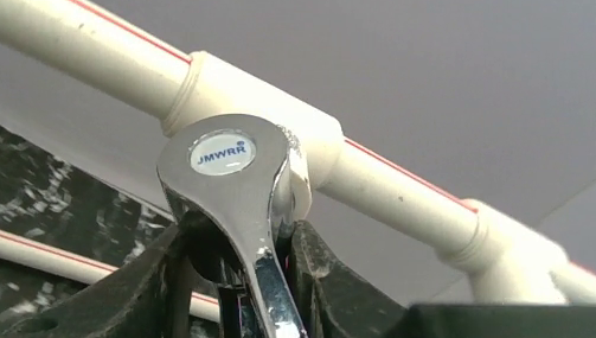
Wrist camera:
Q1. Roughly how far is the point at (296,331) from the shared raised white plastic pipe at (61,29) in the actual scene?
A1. Best guess: 11.7 centimeters.

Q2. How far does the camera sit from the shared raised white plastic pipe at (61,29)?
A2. Depth: 15.3 centimeters.

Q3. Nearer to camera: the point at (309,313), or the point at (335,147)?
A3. The point at (309,313) is nearer the lens.

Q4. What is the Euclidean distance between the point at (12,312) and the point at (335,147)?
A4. That's roughly 41.9 centimeters.

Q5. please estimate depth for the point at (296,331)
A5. Somewhere near 9.8 centimeters.

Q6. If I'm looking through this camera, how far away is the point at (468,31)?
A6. Close to 56.2 centimeters.

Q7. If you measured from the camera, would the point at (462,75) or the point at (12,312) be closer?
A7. The point at (12,312), I think.

